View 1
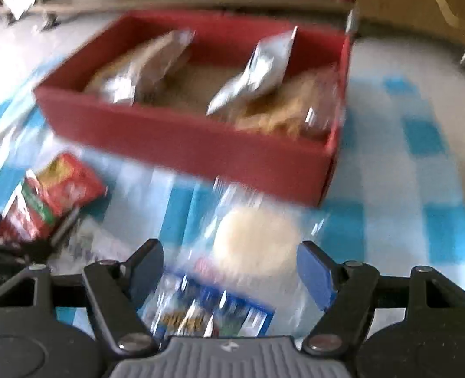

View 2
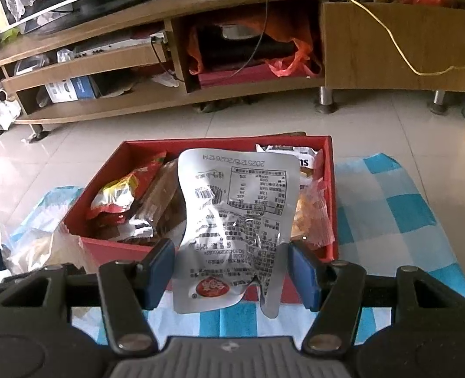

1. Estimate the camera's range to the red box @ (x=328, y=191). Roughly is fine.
about 12in
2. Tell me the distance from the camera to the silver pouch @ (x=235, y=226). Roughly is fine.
about 5in
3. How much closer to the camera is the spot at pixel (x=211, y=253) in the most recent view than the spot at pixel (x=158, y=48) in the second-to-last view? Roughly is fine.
7in
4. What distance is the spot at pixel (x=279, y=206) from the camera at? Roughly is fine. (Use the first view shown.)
about 10in
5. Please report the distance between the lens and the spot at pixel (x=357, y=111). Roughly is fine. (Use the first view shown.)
about 13in
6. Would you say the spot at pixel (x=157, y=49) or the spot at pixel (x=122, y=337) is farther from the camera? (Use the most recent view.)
the spot at pixel (x=157, y=49)
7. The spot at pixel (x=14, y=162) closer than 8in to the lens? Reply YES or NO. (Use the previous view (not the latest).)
NO
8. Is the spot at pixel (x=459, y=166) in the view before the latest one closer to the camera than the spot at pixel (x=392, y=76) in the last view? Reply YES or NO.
YES
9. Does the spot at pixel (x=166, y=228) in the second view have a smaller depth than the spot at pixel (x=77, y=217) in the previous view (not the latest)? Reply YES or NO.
NO
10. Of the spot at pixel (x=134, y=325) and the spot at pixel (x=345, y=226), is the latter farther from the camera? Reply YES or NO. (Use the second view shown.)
YES
